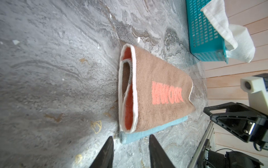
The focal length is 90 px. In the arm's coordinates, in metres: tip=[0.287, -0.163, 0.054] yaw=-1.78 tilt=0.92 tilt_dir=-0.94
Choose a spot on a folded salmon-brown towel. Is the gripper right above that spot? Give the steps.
Folded salmon-brown towel: at (159, 87)
Going straight down, the gripper lands at: (109, 131)
Offset right in the image ≈ 0.085 m
Offset up in the image ≈ 0.061 m
Image right, in the arm's axes = (cos(yaw), sin(yaw)) = (cos(-1.78), sin(-1.78)) = (-0.208, -0.978)
Image up, in the arm's axes = (-sin(yaw), cos(yaw)) = (0.978, -0.208)
Move = offset right × image right + offset up × image up = 0.085 × (-0.208, -0.978) + 0.061 × (0.978, -0.208) = (0.042, -0.096) m
Goal = tip + move = (0.287, -0.163) + (0.042, -0.096) = (0.329, -0.259) m
Length of the move = √(0.042² + (-0.096)²) = 0.105 m
Lined up (within 0.02 m)? 0.105 ≥ 0.02, so no
